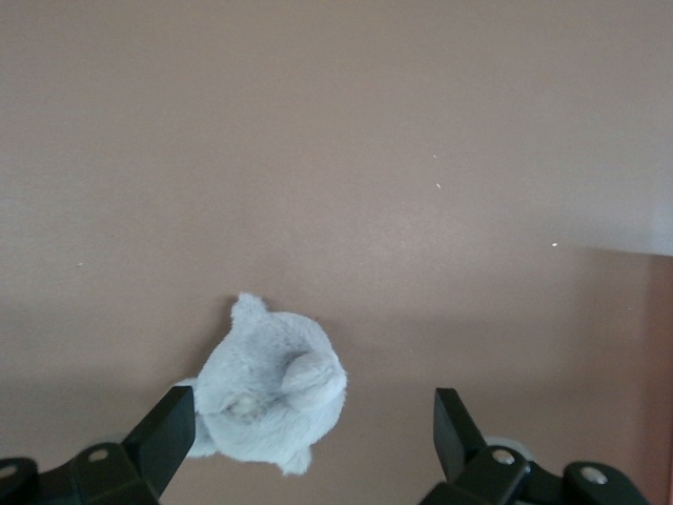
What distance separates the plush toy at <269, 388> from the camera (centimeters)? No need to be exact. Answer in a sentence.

The distance between the lens and the plush toy at <269, 388> is 23cm.

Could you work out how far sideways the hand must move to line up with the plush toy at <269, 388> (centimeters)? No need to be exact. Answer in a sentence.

The left-right offset of the plush toy at <269, 388> with respect to the end effector is 3cm to the left.

